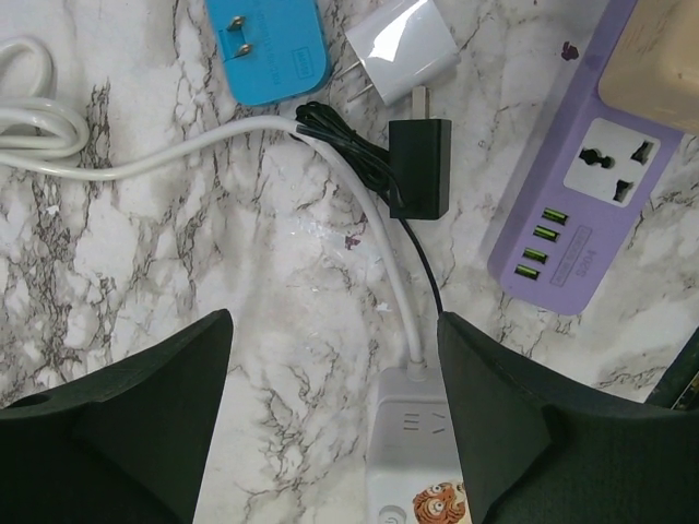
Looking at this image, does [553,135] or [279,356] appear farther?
[279,356]

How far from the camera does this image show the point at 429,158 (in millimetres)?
205

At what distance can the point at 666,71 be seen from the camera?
0.458 ft

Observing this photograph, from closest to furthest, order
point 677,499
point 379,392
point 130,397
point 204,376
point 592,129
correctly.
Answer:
point 677,499 → point 130,397 → point 204,376 → point 592,129 → point 379,392

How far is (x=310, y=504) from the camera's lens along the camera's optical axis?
0.323 m

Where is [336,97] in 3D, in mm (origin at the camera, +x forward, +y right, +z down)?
(236, -9, -94)

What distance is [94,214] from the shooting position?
274 millimetres

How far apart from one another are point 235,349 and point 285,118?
0.517ft

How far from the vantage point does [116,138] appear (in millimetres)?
258

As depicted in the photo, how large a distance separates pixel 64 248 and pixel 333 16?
0.226m

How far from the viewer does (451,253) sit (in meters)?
0.254

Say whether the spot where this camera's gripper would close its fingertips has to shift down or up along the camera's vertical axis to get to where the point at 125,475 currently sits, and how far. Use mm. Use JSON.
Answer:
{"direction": "down", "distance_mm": 20}

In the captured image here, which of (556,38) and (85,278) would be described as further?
(85,278)

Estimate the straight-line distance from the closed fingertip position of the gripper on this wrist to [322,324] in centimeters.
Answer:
13.0

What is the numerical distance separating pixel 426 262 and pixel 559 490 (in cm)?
19.0

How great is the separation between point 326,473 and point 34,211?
0.884 feet

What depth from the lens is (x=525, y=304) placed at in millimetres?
258

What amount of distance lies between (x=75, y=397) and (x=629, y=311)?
27.8 cm

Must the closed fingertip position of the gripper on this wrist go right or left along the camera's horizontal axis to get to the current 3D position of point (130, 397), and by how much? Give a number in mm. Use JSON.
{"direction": "left", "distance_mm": 36}

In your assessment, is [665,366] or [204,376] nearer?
[204,376]

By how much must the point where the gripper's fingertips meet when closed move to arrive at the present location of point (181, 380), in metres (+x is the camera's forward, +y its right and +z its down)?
(-0.043, -0.036, 0.009)

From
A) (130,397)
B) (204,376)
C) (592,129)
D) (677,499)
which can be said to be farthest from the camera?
(592,129)

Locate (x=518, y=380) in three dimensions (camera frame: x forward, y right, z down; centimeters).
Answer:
(8.6, 3.3, 2.3)

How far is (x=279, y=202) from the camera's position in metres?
0.258

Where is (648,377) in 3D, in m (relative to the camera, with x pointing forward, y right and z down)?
(0.263, 0.183, 0.068)

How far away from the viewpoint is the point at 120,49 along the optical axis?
9.55 inches

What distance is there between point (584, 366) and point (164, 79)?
1.005 feet
